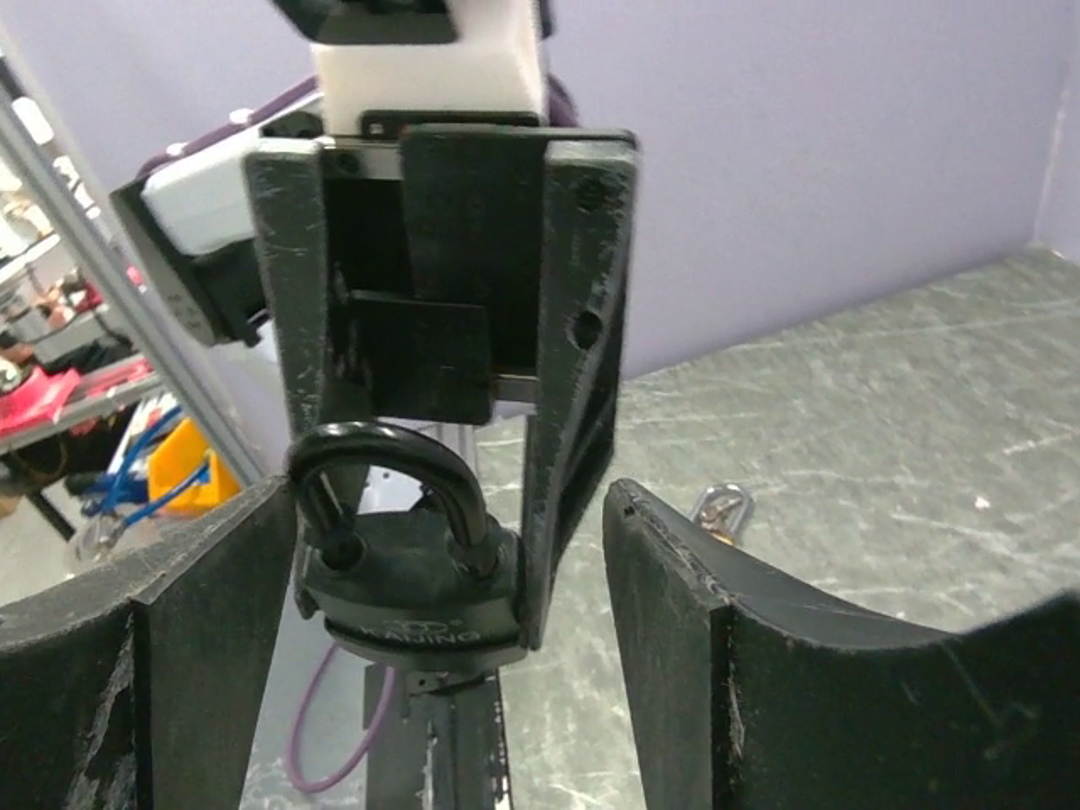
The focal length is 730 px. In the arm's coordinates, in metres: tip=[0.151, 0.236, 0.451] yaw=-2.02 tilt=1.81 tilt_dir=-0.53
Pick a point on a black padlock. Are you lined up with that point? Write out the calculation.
Black padlock: pixel (409, 574)
Going straight down, the gripper lands at: (450, 493)
Gap right in the image ≈ -0.021 m
Gap up in the image ≈ 0.009 m (as if seen from straight overhead; perspective puts the point's pixel below the landing spot)
Image right, in the arm's axes = (cos(yaw), sin(yaw)) = (cos(-2.02), sin(-2.02)) = (-0.434, -0.901)
Image up, in the arm's axes = (-sin(yaw), cos(yaw)) = (0.901, -0.434)
Move = gap right × image right + gap up × image up = -0.021 × (-0.434, -0.901) + 0.009 × (0.901, -0.434) = (0.017, 0.015) m
New position = tip + move = (0.151, 0.236) + (0.017, 0.015) = (0.168, 0.251) m
Length of the move = √(0.017² + 0.015²) = 0.023 m
Lined up (within 0.02 m)? 0.023 ≥ 0.02, so no
